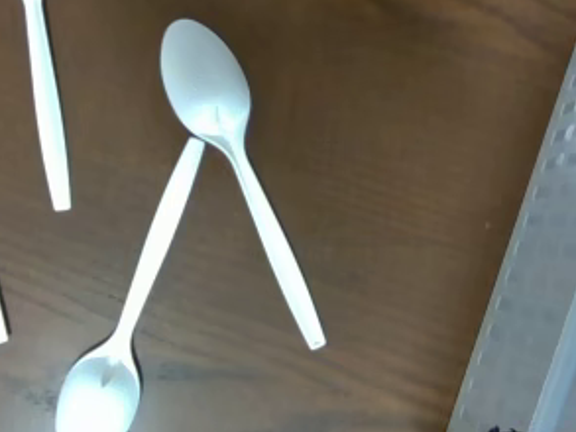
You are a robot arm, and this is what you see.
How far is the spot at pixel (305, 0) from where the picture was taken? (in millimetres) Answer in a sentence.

The spot at pixel (305, 0) sits 310 mm from the camera.

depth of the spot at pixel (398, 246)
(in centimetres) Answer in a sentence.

The distance between the lens and the spot at pixel (398, 246) is 31.7 cm.

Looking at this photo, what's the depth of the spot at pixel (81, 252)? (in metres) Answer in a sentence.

In this image, the depth of the spot at pixel (81, 252) is roughly 0.293 m.

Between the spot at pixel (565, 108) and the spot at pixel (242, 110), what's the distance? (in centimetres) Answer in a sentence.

From the spot at pixel (565, 108) to the spot at pixel (242, 110) it is 14.9 cm.

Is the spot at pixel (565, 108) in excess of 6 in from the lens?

Yes

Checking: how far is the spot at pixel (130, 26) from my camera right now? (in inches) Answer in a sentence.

Relative to the camera, the spot at pixel (130, 26) sits at a depth of 11.7 in.

